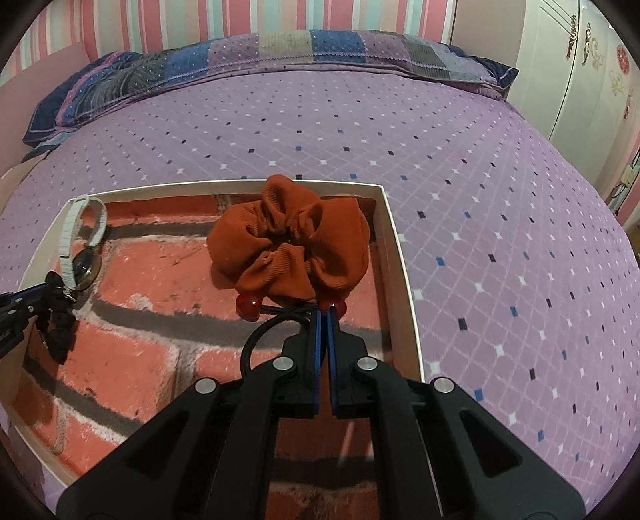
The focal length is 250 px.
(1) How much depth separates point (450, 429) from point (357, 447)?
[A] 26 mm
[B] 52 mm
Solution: B
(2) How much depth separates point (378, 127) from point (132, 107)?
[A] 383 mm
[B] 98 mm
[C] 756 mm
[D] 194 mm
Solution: D
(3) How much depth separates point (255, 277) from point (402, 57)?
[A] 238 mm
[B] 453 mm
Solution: B
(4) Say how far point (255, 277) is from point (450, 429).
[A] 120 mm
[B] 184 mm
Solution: A
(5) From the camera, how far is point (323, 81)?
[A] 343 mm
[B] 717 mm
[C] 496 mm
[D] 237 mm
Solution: C
